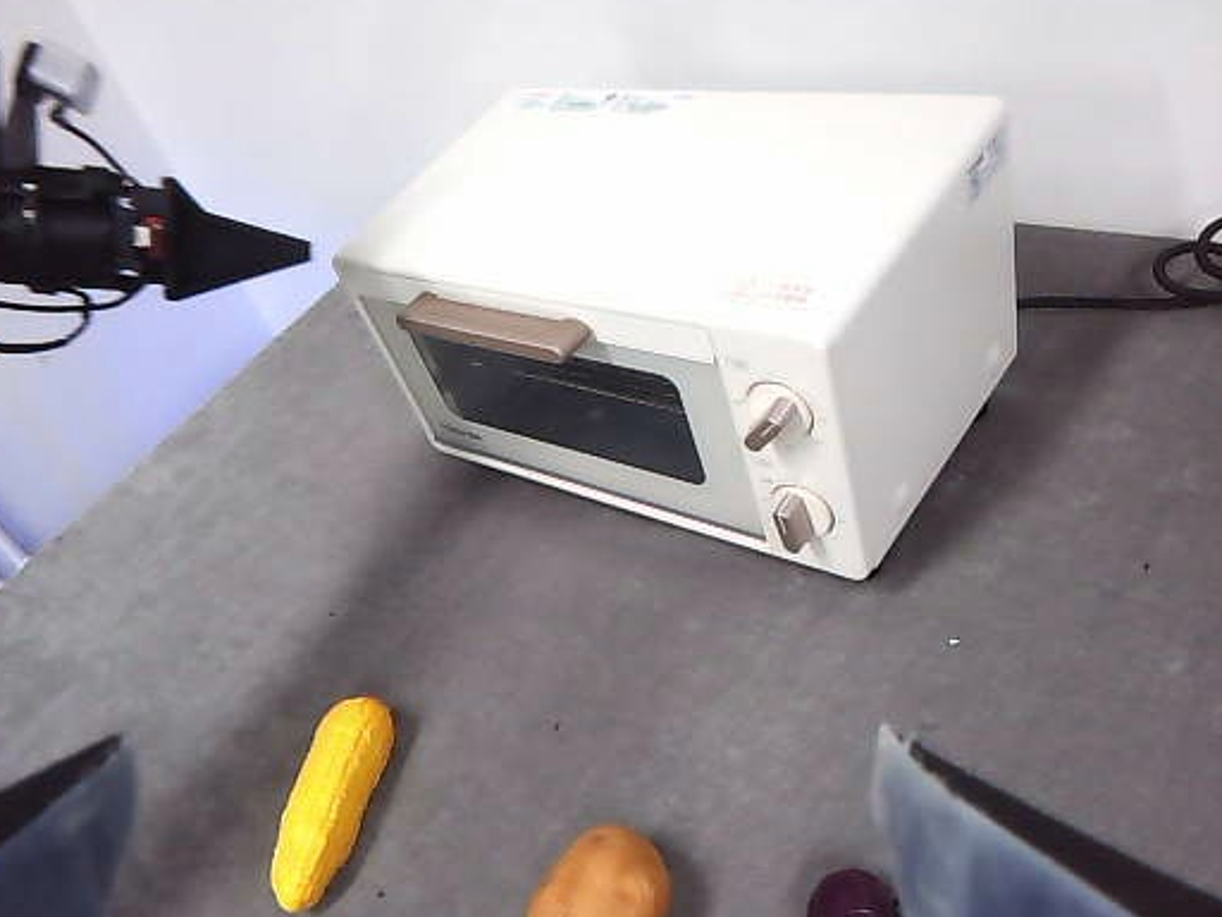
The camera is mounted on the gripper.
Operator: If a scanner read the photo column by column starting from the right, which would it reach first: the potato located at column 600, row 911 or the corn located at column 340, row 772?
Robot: The potato
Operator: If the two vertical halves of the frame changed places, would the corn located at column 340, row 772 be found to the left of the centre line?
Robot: No
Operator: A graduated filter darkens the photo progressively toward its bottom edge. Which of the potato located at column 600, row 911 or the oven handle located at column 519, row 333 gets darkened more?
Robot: The potato
